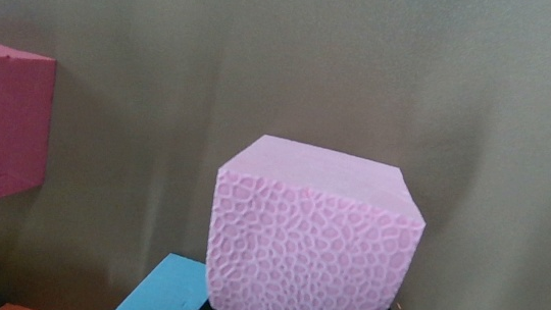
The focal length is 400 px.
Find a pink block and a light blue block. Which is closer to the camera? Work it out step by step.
Pink block: at (316, 228), depth ≈ 11.5 cm
Light blue block: at (173, 290), depth ≈ 16.1 cm
Depths: 11.5 < 16.1
Answer: pink block
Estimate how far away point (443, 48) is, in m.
0.16
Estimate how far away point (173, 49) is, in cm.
16.8
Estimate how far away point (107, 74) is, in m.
0.17
